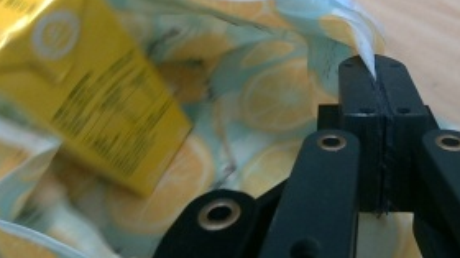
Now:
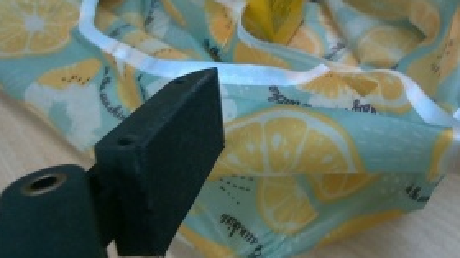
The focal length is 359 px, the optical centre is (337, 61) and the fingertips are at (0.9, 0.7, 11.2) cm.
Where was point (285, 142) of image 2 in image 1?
out of view
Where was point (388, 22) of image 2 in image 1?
[292, 132]
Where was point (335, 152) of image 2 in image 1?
out of view
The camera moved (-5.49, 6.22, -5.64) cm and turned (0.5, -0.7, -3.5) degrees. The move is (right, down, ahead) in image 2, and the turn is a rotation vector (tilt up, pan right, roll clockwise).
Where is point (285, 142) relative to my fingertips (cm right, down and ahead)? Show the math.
Same point in image 1: out of view, so can't triangulate
Depth ~ 12.8 cm
Right of the camera = (x - centre x) * depth / focal length = (285 - 337) * 12.8 / 359 = -1.9 cm
Down from the camera = (y - centre y) * depth / focal length = (142 - 61) * 12.8 / 359 = 2.9 cm
From the fingertips = (right, down, depth) - fingertips = (-1.9, 2.9, 12.8) - (0.9, 0.7, 11.2) = (-2.8, 2.2, 1.6) cm
Is that point where the fingertips would close? no
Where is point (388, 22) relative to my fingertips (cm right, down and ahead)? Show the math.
Same point in image 1: (292, 132)
Lens distortion: small
With the camera's turn undone = (292, 132) rotated by (-0.5, 0.7, 3.5) degrees = (292, 132)
Parallax in y = 132 - 22 = 110 px
Pixels from centre = 132 - 61 = 71 px
Depth = (focal length * move down - pixels from centre * move ahead) / parallax = (359 * 6.22 - 71 * (-5.64)) / 110 = (2232.98 - (-400.44)) / 110 = 2633.42 / 110 = 23.9 cm
Right of the camera = (x - centre x) * depth / focal length = (388 - 337) * 23.9 / 359 = 3.4 cm
Down from the camera = (y - centre y) * depth / focal length = (22 - 61) * 23.9 / 359 = -2.6 cm
From the fingertips = (right, down, depth) - fingertips = (3.4, -2.6, 23.9) - (0.9, 0.7, 11.2) = (2.5, -3.3, 12.7) cm
Is that point where the fingertips would close? no
